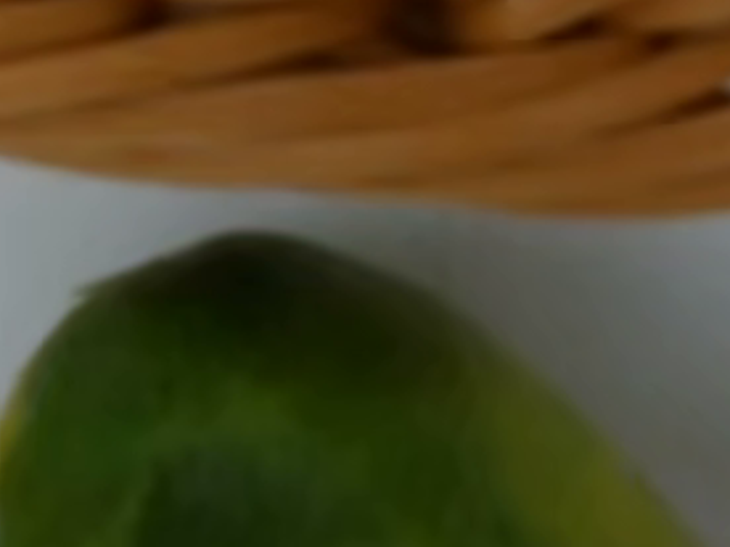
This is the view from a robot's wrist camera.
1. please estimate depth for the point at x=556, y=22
About 0.079 meters.
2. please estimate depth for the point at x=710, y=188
About 0.081 meters.
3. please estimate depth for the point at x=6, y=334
About 0.144 meters.
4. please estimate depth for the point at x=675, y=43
About 0.081 meters.
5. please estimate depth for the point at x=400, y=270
About 0.145 meters.
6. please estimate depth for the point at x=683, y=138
About 0.080 meters.
